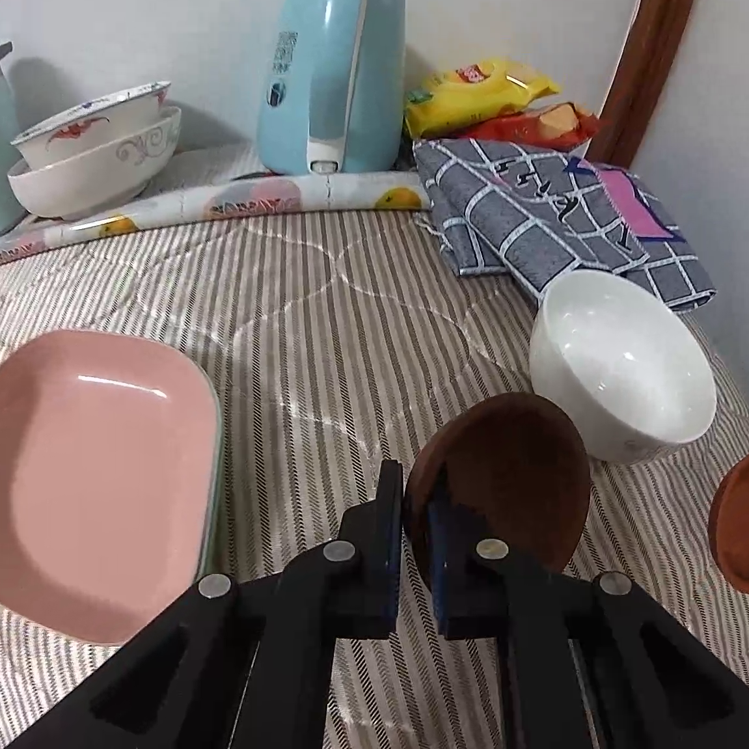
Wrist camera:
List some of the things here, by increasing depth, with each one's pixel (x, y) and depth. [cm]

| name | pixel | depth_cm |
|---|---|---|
| white bowl | [636, 384] | 23.0 |
| gray checkered cloth | [533, 215] | 25.0 |
| red snack bag | [563, 127] | 31.2 |
| yellow snack bag | [449, 101] | 34.8 |

